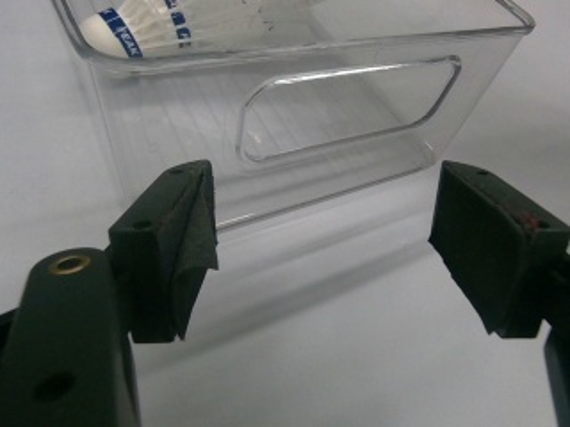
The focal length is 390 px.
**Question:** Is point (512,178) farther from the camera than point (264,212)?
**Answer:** yes

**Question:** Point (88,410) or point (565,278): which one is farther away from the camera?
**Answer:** point (565,278)

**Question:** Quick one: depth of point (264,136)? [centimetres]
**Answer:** around 19.3cm

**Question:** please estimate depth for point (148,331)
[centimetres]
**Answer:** around 8.1cm

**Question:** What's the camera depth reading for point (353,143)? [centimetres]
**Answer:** around 20.1cm

